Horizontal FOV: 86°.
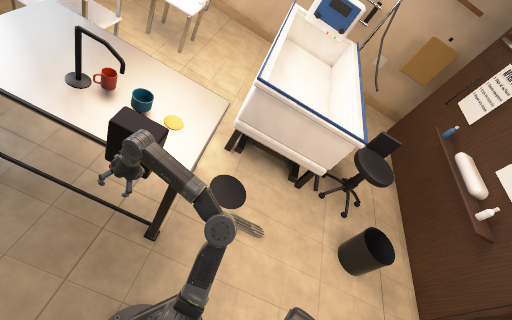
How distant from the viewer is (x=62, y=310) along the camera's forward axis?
1515 millimetres

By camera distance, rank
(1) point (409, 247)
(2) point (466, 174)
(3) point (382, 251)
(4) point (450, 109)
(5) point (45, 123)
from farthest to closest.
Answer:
(4) point (450, 109) > (1) point (409, 247) > (2) point (466, 174) > (3) point (382, 251) > (5) point (45, 123)

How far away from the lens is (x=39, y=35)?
1.503 m

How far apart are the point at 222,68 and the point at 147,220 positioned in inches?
91.16

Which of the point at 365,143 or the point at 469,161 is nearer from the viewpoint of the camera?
the point at 365,143

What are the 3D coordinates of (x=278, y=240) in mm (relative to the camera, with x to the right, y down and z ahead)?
(200, 714, 2431)

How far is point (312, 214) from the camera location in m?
2.805

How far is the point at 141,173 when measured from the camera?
103.3 centimetres

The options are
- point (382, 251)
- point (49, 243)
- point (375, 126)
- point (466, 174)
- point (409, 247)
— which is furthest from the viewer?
point (375, 126)

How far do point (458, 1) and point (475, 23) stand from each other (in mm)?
432

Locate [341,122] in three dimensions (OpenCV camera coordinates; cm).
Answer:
(84.8, -37.2, 271.9)

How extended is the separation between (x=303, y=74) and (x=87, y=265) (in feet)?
9.804

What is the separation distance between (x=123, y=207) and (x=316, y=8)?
3.248 meters

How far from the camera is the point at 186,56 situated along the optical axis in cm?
339.6

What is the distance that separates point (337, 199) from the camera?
311.9 centimetres

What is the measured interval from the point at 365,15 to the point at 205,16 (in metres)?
2.444

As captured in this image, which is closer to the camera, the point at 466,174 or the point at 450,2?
the point at 466,174

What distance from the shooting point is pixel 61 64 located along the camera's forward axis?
1.457 m

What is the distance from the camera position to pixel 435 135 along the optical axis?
3.632 m

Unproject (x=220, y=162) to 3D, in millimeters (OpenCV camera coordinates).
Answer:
(-343, 24, 2651)

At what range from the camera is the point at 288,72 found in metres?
3.329

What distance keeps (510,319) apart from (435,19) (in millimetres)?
3849

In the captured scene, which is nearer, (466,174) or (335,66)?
(466,174)
